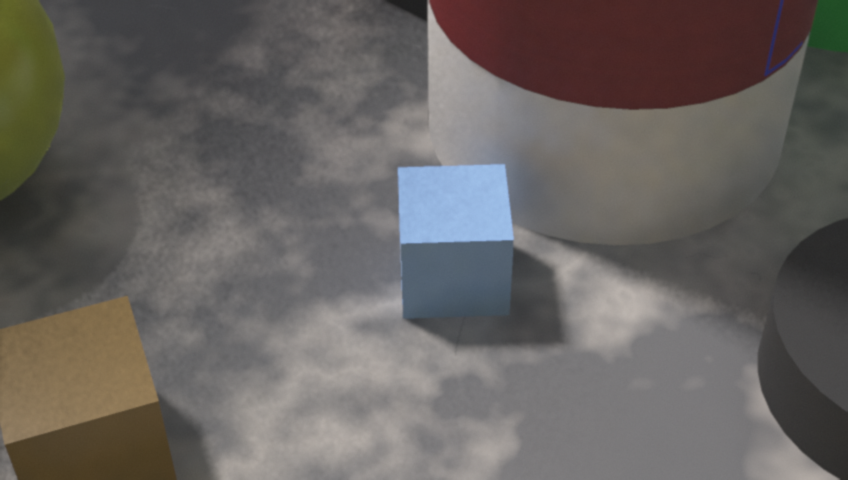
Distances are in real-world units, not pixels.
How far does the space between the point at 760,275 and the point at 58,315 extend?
0.151 metres

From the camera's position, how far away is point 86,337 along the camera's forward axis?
0.841 feet

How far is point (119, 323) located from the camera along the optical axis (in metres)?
0.259

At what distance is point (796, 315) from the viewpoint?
0.887 ft

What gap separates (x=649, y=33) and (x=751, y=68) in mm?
28

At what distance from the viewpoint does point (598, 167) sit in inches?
11.62

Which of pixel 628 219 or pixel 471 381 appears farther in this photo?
pixel 628 219

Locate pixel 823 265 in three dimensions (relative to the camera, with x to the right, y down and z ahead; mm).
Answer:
(82, 5, 280)

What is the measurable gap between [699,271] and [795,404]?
48 millimetres

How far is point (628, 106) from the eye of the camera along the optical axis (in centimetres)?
28.2

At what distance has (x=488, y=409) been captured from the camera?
0.278 m

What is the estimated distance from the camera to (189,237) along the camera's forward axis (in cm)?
31.4

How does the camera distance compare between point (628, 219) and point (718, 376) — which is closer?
point (718, 376)

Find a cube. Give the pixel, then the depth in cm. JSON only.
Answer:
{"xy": [455, 241], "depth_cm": 28.0}

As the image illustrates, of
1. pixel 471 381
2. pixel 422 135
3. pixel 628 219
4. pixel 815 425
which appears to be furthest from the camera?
pixel 422 135

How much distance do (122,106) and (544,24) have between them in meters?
0.125

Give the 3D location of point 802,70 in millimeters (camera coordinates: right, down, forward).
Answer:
(99, -44, 356)

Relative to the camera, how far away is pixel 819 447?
0.265 m
